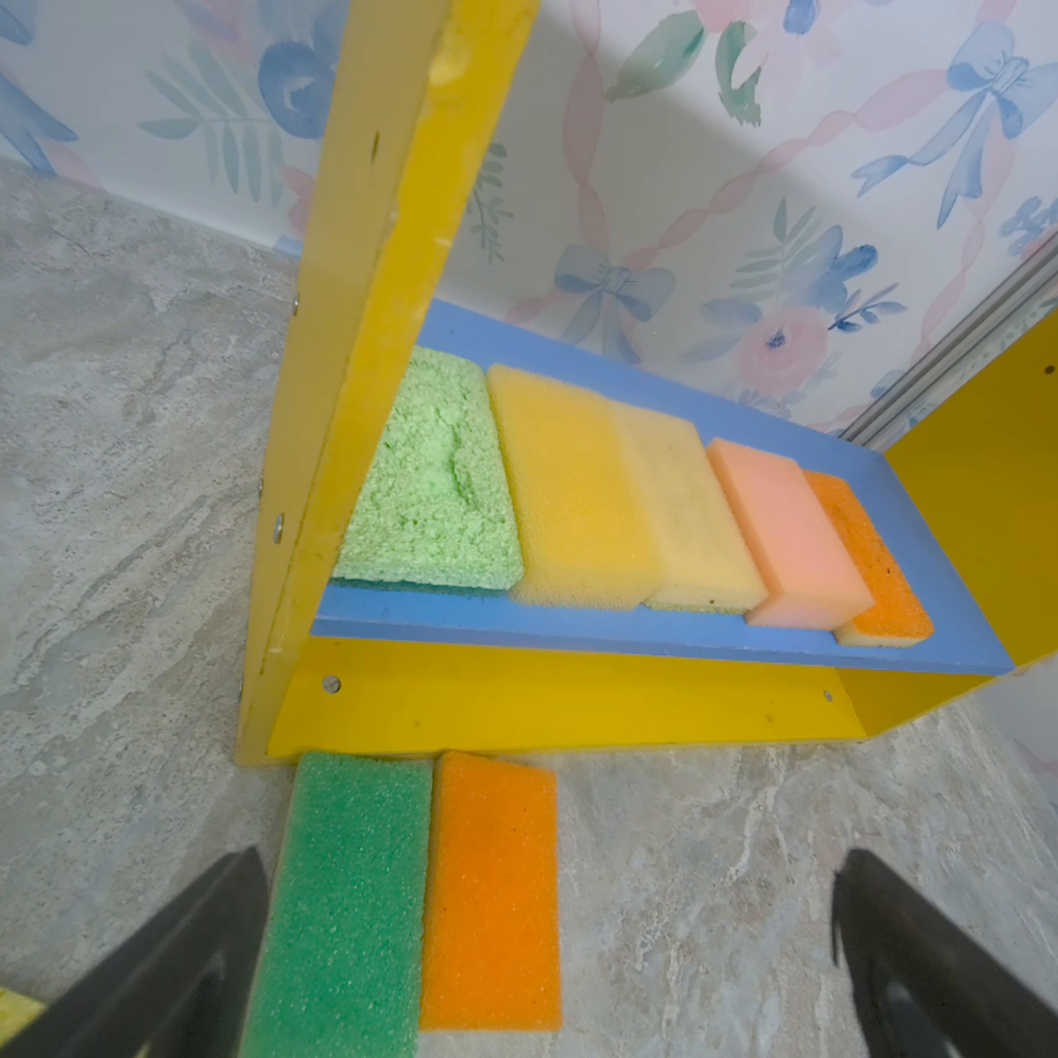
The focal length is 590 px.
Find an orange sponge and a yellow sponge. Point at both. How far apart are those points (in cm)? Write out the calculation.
Orange sponge: at (488, 942), depth ≈ 28.6 cm
Yellow sponge: at (588, 545), depth ≈ 24.7 cm
Gap across the image ≈ 18.5 cm
Depth gap = 28.6 - 24.7 = 3.9 cm
Straight-line distance = √(gap across the image² + depth gap²) = √(18.5² + 3.9²) = 18.9 cm
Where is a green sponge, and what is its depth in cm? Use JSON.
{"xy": [429, 531], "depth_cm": 21.9}
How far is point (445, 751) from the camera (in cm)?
33.0
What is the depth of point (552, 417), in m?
0.28
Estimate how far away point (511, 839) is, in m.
0.32
